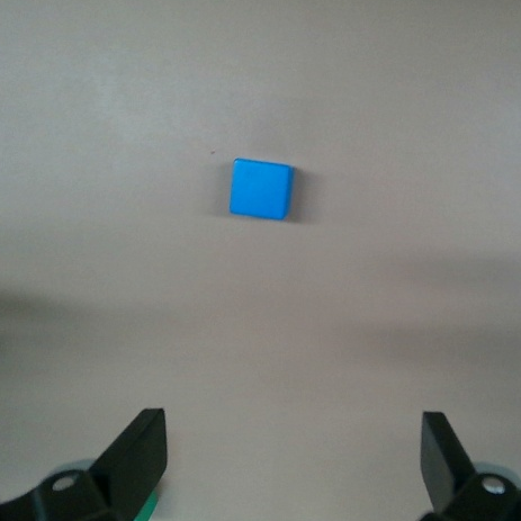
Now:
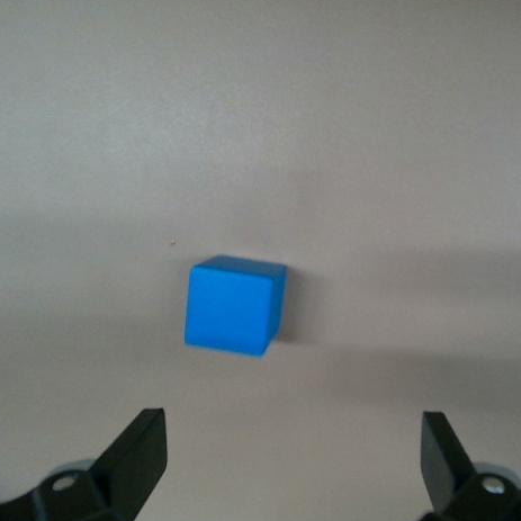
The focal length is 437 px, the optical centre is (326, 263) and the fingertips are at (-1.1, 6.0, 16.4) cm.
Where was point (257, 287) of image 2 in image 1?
[279, 171]
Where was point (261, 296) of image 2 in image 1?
[281, 177]
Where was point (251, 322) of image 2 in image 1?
[274, 195]
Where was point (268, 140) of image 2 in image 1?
[279, 78]
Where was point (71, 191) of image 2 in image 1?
[137, 114]
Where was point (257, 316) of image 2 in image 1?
[278, 191]
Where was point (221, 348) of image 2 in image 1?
[255, 214]
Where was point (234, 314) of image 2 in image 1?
[264, 190]
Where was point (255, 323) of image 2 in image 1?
[277, 196]
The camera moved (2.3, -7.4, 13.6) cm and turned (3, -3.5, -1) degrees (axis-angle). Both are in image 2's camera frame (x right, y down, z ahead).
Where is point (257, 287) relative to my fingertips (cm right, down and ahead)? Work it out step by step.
Match in image 1: (279, 171)
Lens distortion: small
With the camera's turn undone = (279, 171) rotated by (-3, 3.5, 1) degrees = (308, 194)
Parallax in y = 194 - 287 = -93 px
Pixels from centre = 194 - 263 = -69 px
Depth = (focal length * move down - pixels from centre * move ahead) / parallax = (437 * (-7.4) - (-69) * 13.6) / (-93) = (-3233.8 - (-938.4)) / (-93) = -2295.4 / (-93) = 24.7 cm
Right of the camera = (x - centre x) * depth / focal length = (257 - 326) * 24.7 / 437 = -3.9 cm
Down from the camera = (y - centre y) * depth / focal length = (287 - 263) * 24.7 / 437 = 1.4 cm
Offset = (right, down, depth) - fingertips = (-3.9, 1.4, 24.7) - (-1.1, 6.0, 16.4) = (-2.8, -4.6, 8.3) cm
Between the fingers? no
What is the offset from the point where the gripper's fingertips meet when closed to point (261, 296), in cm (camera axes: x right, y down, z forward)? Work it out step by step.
Match in image 1: (281, 177)
Lens distortion: small
With the camera's turn undone = (281, 177) rotated by (-3, 3.5, 1) degrees = (309, 200)
Parallax in y = 200 - 296 = -96 px
Pixels from centre = 200 - 263 = -63 px
Depth = (focal length * move down - pixels from centre * move ahead) / parallax = (437 * (-7.4) - (-63) * 13.6) / (-96) = (-3233.8 - (-856.8)) / (-96) = -2377 / (-96) = 24.8 cm
Right of the camera = (x - centre x) * depth / focal length = (261 - 326) * 24.8 / 437 = -3.7 cm
Down from the camera = (y - centre y) * depth / focal length = (296 - 263) * 24.8 / 437 = 1.9 cm
Offset = (right, down, depth) - fingertips = (-3.7, 1.9, 24.8) - (-1.1, 6.0, 16.4) = (-2.6, -4.1, 8.4) cm
Between the fingers? no
